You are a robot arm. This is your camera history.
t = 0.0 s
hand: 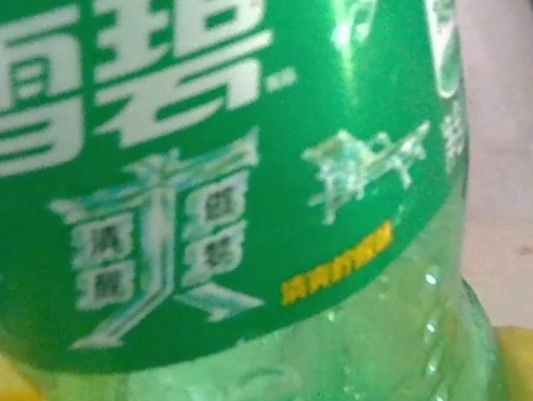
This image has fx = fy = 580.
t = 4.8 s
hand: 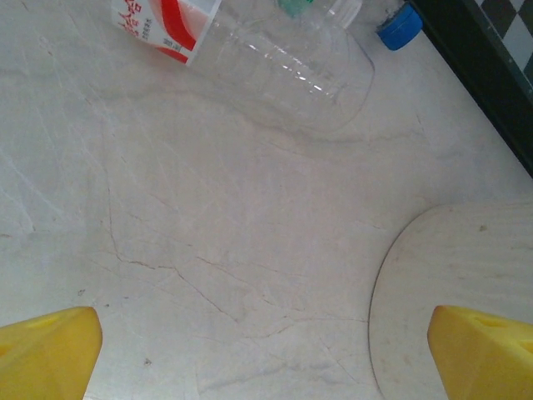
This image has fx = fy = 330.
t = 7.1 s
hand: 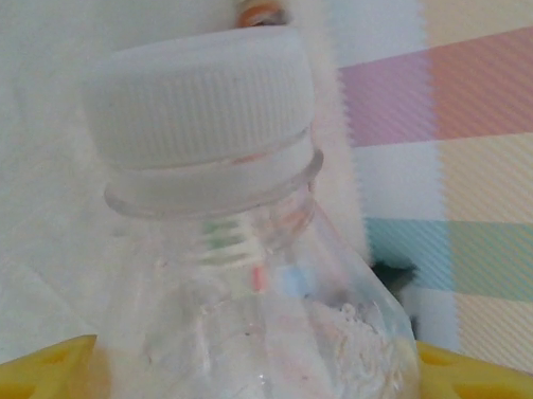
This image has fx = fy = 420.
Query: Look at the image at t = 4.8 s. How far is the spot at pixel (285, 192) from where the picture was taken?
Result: Relative to the camera, the spot at pixel (285, 192) sits at a depth of 247 millimetres.
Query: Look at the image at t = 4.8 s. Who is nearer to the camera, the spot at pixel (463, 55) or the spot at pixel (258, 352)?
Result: Between the spot at pixel (463, 55) and the spot at pixel (258, 352), the lens is nearest to the spot at pixel (258, 352).
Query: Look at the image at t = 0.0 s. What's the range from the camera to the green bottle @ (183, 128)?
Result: Seen from the camera, the green bottle @ (183, 128) lies at a depth of 47 millimetres.
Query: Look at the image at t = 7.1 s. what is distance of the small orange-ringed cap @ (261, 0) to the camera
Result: As far as I can tell, the small orange-ringed cap @ (261, 0) is 290 millimetres from the camera.
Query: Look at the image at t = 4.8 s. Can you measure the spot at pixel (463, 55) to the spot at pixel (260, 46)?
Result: distance from the spot at pixel (463, 55) to the spot at pixel (260, 46) is roughly 232 millimetres
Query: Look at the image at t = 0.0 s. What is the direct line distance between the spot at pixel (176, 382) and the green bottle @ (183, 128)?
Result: distance from the spot at pixel (176, 382) to the green bottle @ (183, 128) is roughly 28 millimetres
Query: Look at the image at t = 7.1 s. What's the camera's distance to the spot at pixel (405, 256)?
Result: The spot at pixel (405, 256) sits 490 millimetres from the camera.
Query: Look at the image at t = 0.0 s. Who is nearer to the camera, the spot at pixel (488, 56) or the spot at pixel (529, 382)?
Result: Looking at the spot at pixel (488, 56) and the spot at pixel (529, 382), the camera sits closer to the spot at pixel (529, 382).
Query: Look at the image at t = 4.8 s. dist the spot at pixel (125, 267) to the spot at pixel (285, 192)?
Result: Going straight from the spot at pixel (125, 267) to the spot at pixel (285, 192) covers 122 millimetres.
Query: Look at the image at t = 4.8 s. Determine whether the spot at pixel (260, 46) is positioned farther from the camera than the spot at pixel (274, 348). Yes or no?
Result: No
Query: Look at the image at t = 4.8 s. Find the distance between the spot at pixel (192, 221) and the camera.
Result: The estimated depth of the spot at pixel (192, 221) from the camera is 218 millimetres.
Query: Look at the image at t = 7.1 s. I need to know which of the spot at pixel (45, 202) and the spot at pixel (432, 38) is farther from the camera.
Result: Ranking the spot at pixel (45, 202) and the spot at pixel (432, 38) by depth, the farther comes out as the spot at pixel (432, 38).
